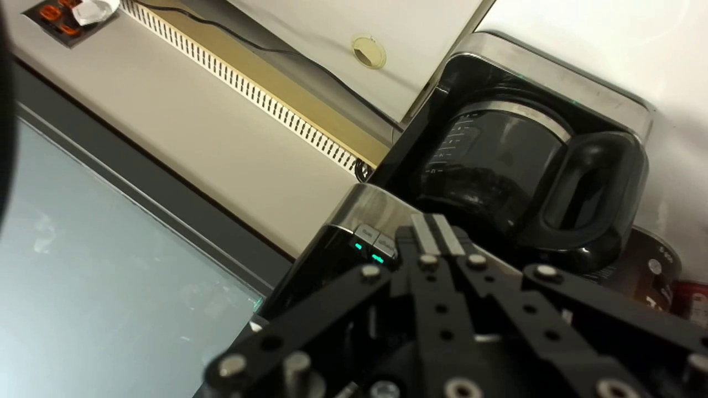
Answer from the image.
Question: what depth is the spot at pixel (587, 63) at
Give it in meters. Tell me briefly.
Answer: The spot at pixel (587, 63) sits 0.39 m from the camera.

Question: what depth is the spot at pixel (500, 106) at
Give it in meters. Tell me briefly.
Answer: The spot at pixel (500, 106) sits 0.39 m from the camera.

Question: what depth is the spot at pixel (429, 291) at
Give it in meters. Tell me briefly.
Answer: The spot at pixel (429, 291) sits 0.11 m from the camera.

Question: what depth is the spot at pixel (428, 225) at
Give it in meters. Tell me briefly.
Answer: The spot at pixel (428, 225) sits 0.16 m from the camera.

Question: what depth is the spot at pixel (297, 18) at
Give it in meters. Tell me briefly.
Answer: The spot at pixel (297, 18) sits 0.77 m from the camera.

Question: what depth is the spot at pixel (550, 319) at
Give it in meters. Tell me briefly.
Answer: The spot at pixel (550, 319) sits 0.09 m from the camera.

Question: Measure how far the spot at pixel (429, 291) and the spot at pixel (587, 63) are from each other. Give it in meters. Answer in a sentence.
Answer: The distance separating the spot at pixel (429, 291) and the spot at pixel (587, 63) is roughly 0.38 m.

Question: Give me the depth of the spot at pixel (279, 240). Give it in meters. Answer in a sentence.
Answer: Seen from the camera, the spot at pixel (279, 240) lies at a depth of 0.71 m.

